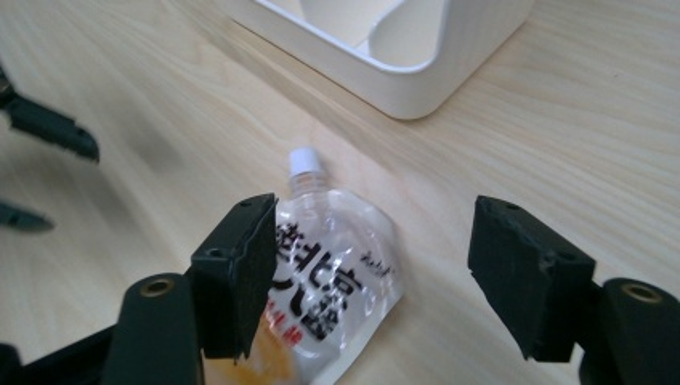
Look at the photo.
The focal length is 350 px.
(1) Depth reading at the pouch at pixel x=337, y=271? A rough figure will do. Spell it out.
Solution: Seventeen centimetres
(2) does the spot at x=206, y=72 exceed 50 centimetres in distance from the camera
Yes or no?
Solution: No
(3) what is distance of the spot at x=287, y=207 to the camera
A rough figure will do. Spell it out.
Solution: Nineteen centimetres
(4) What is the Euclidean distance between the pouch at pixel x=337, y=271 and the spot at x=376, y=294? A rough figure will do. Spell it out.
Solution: Two centimetres
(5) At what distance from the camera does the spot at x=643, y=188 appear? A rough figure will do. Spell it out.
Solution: Seventeen centimetres
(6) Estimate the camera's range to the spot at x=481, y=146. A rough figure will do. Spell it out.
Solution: Twenty centimetres
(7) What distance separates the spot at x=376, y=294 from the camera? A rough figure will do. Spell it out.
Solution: Seventeen centimetres
